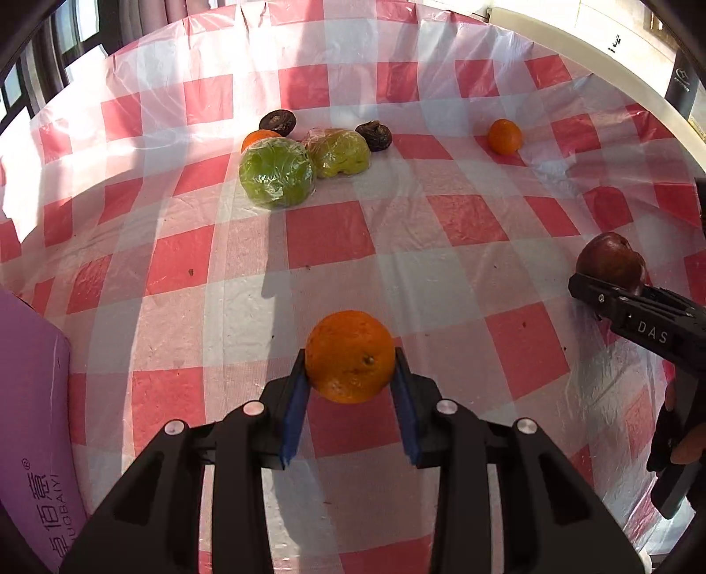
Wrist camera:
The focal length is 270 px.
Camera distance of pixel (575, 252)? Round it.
approximately 19 centimetres
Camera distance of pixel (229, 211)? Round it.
approximately 20 centimetres
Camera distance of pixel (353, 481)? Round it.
approximately 11 centimetres
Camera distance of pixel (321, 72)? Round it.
approximately 23 centimetres
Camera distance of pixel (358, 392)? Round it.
approximately 10 centimetres
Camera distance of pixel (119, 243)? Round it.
approximately 18 centimetres
